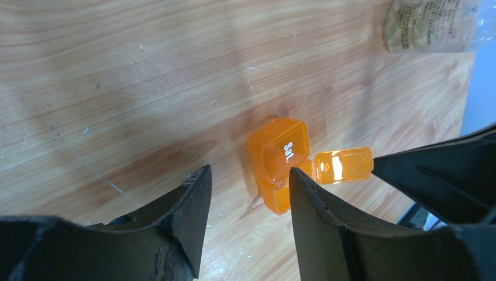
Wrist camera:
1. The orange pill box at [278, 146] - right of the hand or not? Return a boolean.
true
